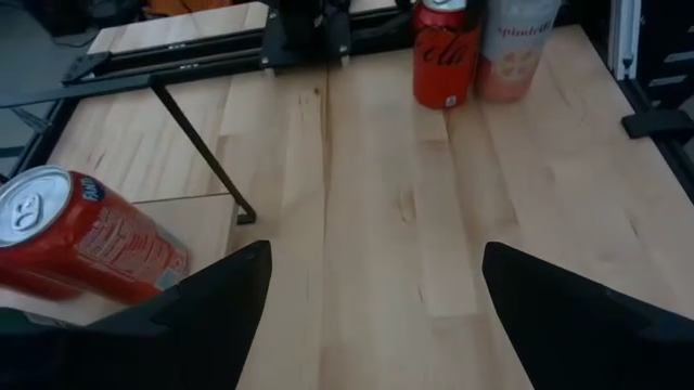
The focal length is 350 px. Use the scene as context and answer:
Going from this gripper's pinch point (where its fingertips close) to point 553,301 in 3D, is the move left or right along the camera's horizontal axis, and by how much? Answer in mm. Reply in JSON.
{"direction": "right", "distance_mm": 34}

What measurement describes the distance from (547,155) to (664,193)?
10.2 centimetres

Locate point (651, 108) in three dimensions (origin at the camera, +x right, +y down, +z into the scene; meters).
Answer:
(0.316, -0.094, 0.364)

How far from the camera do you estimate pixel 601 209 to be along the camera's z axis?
0.32m

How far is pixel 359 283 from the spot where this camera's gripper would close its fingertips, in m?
0.21

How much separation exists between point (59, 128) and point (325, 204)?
0.42 metres

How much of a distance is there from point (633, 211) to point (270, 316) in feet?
1.11

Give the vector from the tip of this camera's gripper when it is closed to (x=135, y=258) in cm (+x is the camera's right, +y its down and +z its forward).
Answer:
(-16.0, 2.3, 13.4)

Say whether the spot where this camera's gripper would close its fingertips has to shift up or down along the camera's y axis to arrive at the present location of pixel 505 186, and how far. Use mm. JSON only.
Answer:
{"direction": "up", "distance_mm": 30}

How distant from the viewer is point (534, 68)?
0.36 metres

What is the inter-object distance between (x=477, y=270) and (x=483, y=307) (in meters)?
0.03

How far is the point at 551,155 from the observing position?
35.6cm

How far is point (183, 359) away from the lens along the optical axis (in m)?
0.06

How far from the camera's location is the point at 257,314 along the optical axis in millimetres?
94

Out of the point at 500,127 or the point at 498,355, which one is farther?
the point at 500,127

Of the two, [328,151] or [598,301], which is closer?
[598,301]

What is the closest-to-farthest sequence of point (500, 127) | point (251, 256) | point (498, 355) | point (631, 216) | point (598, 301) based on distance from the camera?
1. point (598, 301)
2. point (251, 256)
3. point (498, 355)
4. point (631, 216)
5. point (500, 127)

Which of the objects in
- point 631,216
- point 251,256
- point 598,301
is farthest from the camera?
point 631,216

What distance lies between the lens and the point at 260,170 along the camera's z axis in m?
0.40

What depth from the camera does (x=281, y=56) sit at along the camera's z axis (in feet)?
1.55

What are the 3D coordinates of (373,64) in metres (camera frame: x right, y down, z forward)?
(0.032, -0.180, 0.470)

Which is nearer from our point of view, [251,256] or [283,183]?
[251,256]

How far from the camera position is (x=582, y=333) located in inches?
2.69

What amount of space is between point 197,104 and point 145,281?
0.30 metres

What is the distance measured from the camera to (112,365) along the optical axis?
0.04 meters

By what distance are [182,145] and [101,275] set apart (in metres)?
0.26

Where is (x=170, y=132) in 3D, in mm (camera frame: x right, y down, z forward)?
(-236, -87, 462)
